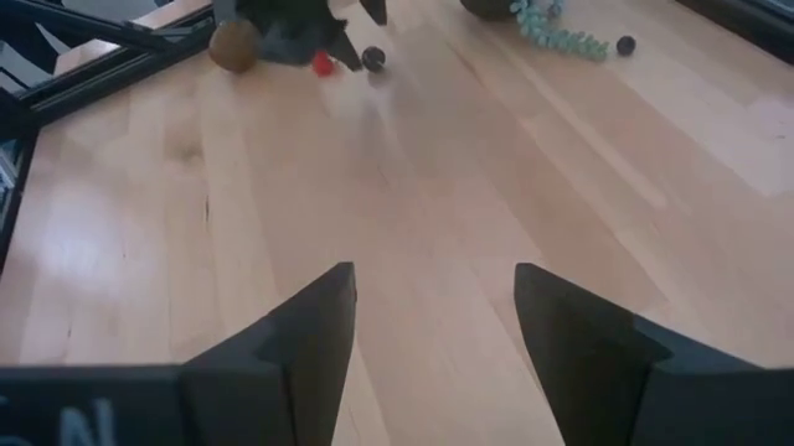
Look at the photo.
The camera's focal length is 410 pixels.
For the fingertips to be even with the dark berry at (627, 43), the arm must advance twenty-seven centimetres.
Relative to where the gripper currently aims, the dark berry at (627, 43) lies eighteen centimetres right and eight centimetres up.
